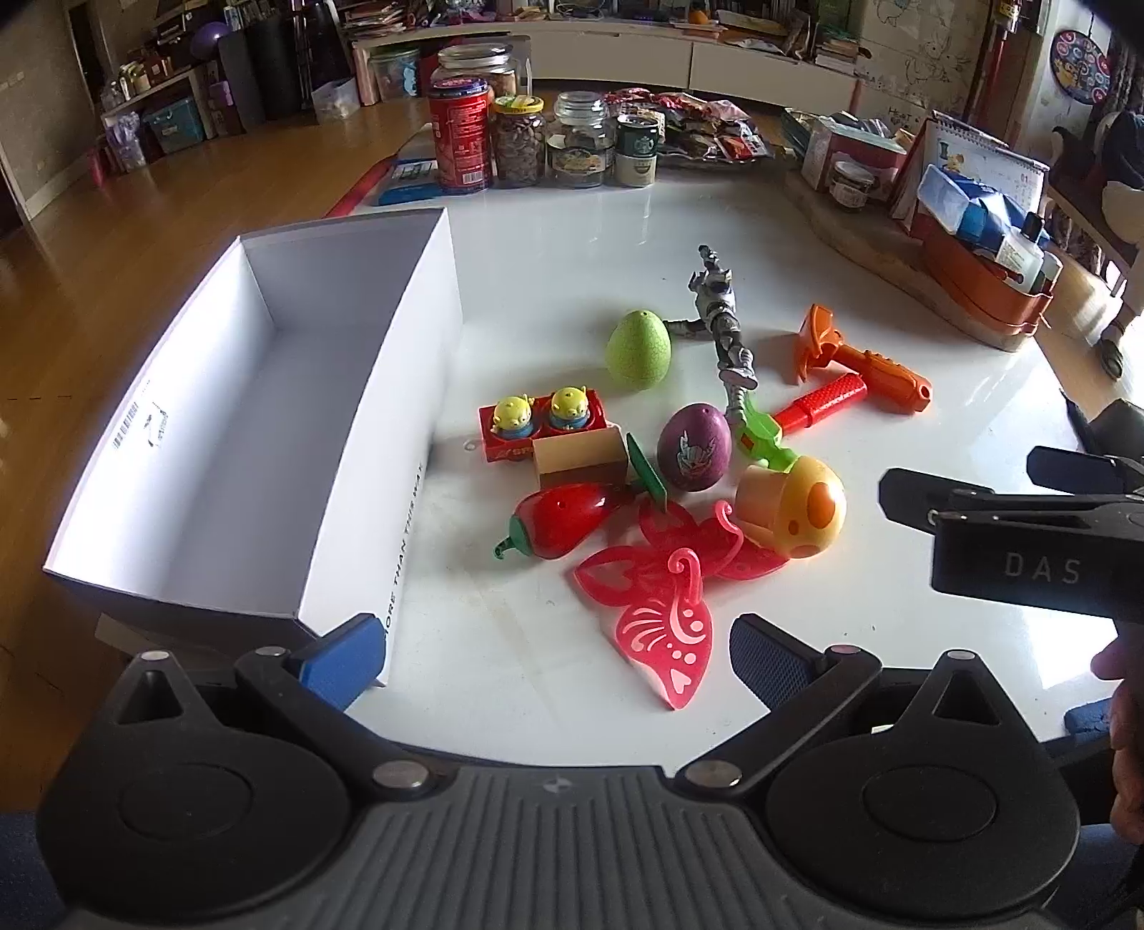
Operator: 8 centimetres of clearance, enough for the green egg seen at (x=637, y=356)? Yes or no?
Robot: yes
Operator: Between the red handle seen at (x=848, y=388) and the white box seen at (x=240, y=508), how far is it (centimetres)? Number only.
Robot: 48.5
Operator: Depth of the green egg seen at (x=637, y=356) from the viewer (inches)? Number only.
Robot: 14.2
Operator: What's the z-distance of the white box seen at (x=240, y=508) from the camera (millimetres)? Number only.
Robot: 344
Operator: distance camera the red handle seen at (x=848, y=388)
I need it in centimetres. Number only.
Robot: 38.7
